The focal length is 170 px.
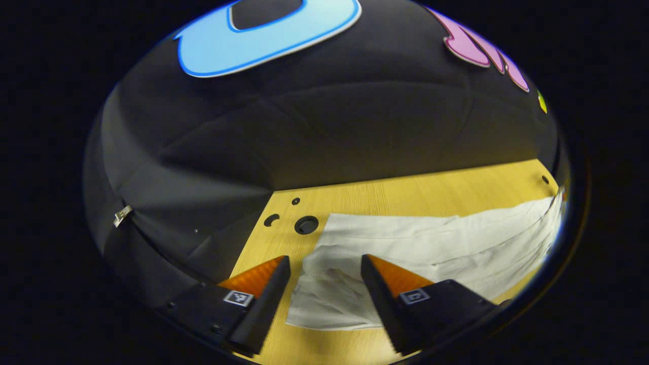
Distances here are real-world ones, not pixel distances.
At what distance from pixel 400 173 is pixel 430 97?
8.26 inches

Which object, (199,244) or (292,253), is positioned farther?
(199,244)

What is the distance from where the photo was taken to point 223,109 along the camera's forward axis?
0.20 metres

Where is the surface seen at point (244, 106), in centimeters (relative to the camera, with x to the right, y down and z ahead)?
(-12.5, -14.3, 20.5)

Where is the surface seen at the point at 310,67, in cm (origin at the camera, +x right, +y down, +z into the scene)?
(-1.7, -17.4, 15.4)

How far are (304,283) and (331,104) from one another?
31.1cm

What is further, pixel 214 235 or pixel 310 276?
pixel 214 235

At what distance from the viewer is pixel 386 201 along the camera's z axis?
1.098 ft

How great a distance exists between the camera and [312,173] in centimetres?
36.2

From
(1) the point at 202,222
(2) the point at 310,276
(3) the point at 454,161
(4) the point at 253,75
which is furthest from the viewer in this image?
(1) the point at 202,222

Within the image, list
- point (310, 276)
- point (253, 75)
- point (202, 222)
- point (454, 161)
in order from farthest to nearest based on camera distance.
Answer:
point (202, 222) > point (454, 161) > point (310, 276) > point (253, 75)

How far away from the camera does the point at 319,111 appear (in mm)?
218

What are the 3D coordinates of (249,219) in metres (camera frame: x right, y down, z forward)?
(-0.236, 0.118, 0.466)

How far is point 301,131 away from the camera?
10.01 inches

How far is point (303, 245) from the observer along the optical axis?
299mm

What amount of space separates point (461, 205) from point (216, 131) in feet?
1.75

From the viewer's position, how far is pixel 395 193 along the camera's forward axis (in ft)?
1.13

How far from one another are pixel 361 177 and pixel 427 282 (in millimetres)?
314

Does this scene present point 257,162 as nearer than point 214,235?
Yes

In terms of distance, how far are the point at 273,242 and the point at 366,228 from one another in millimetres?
198

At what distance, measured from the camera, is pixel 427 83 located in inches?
5.94

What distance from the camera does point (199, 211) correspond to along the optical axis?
0.38 metres
